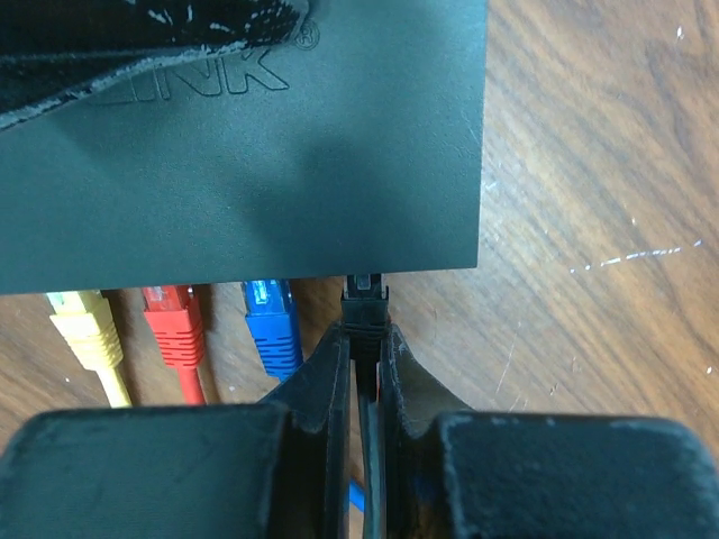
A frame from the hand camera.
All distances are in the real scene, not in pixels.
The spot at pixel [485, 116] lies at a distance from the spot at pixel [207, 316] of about 109 mm.
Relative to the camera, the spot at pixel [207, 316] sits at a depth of 148 mm.
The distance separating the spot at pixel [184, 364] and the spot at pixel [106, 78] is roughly 92 mm.
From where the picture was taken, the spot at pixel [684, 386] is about 166 mm away.
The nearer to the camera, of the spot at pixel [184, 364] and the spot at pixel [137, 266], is the spot at pixel [137, 266].
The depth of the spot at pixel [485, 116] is 131 mm.
